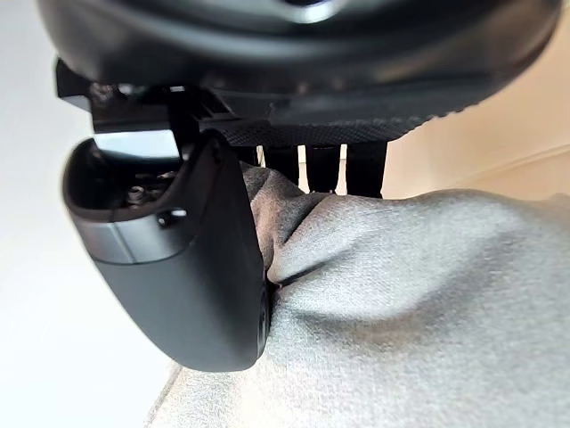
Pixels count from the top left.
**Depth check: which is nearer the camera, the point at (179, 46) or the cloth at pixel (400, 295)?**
the point at (179, 46)

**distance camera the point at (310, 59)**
1.7 in

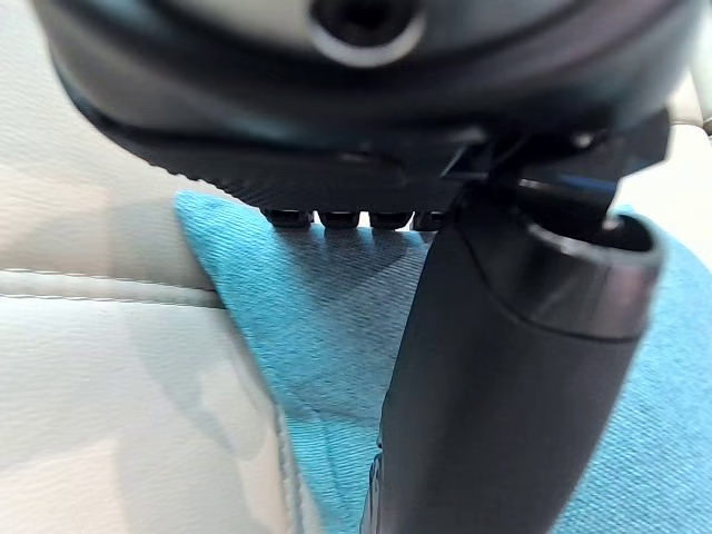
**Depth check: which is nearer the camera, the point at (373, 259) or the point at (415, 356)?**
the point at (415, 356)

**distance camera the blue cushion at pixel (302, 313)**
5.1 in

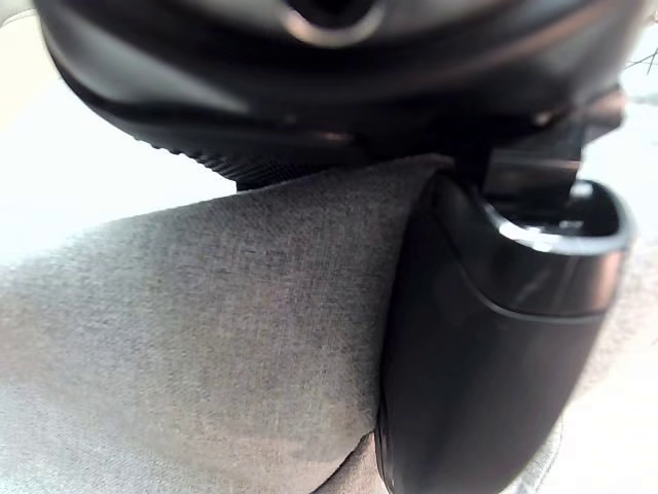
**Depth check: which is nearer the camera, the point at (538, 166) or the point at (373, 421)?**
the point at (538, 166)

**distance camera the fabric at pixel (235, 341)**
2.6 in

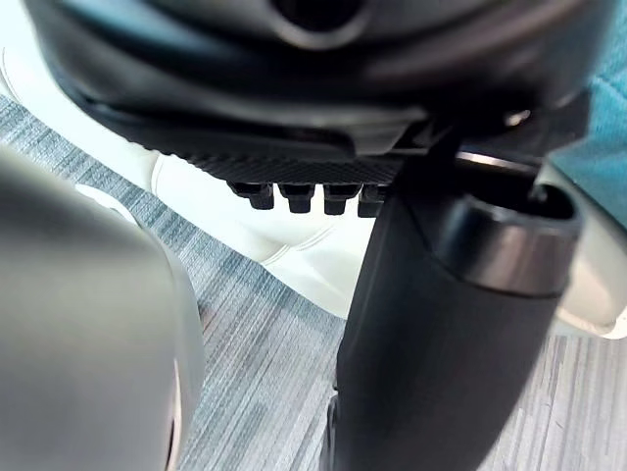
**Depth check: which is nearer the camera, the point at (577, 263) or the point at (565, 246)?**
the point at (565, 246)

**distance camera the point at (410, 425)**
2.4 in

